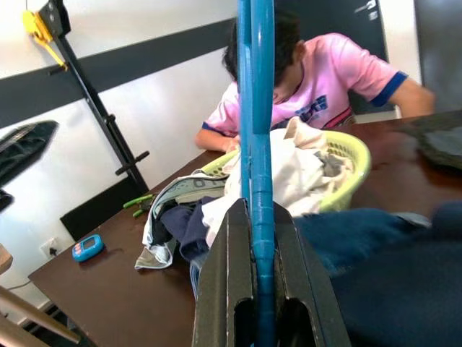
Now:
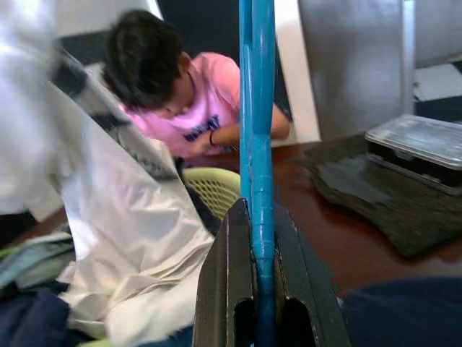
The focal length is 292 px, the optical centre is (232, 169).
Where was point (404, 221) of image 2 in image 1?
out of view
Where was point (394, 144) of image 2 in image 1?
out of view
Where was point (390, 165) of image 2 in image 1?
out of view
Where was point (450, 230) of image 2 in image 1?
out of view
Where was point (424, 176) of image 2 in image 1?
out of view
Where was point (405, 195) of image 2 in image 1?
out of view
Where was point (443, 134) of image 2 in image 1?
out of view
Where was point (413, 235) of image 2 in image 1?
out of view
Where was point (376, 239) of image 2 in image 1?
out of view
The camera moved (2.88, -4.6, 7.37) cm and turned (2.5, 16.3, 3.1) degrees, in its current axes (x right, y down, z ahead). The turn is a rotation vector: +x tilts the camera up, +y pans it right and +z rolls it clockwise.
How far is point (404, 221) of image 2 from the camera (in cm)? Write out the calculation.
In image 1: out of view, so can't triangulate
Depth ≈ 33.9 cm
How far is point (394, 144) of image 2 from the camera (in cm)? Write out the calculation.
In image 1: out of view, so can't triangulate
Depth ≈ 42.5 cm
